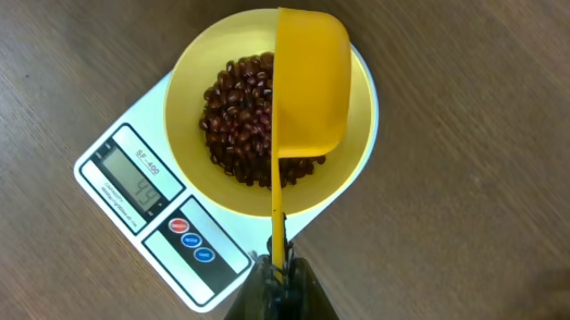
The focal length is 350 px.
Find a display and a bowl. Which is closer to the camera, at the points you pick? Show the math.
Display: at (139, 189), depth ~ 26.5 cm
Bowl: at (240, 36), depth ~ 22.1 cm
Comparison: 22.1 < 26.5
Closer to the camera: bowl
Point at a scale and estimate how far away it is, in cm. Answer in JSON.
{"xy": [195, 240], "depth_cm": 26.2}
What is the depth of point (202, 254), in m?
0.262
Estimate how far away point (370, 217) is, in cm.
28.2
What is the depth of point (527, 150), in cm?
28.5
